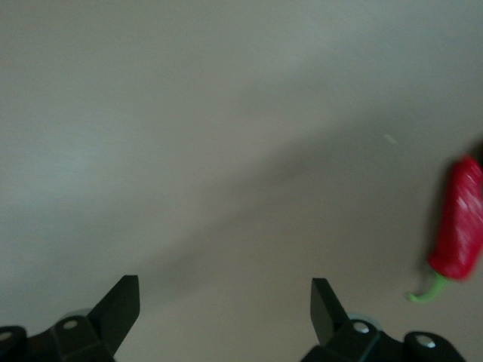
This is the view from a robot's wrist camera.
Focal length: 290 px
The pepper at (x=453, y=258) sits 278 mm from the gripper's fingertips.
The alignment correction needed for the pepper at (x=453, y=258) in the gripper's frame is 235 mm right and 30 mm down.
